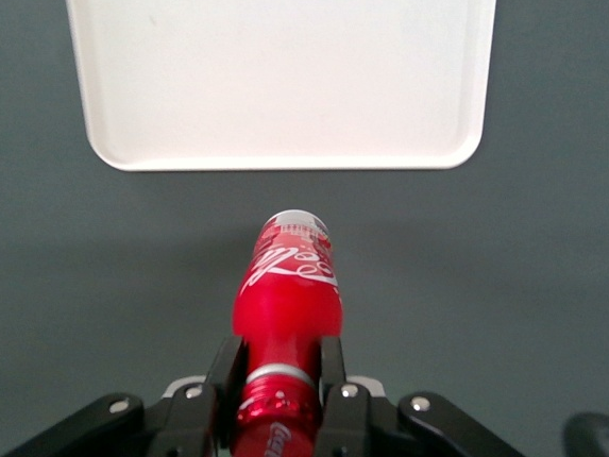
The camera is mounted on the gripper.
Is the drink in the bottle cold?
Can't tell from the photo.
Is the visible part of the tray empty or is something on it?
It's empty.
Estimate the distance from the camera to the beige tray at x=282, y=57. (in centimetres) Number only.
35.6
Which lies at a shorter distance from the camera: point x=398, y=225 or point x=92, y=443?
point x=92, y=443
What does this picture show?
A black gripper is holding a red Coca-Cola bottle over a dark grey surface, with a white tray in front of it.
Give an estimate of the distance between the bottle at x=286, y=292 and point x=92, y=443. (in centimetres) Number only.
8.6
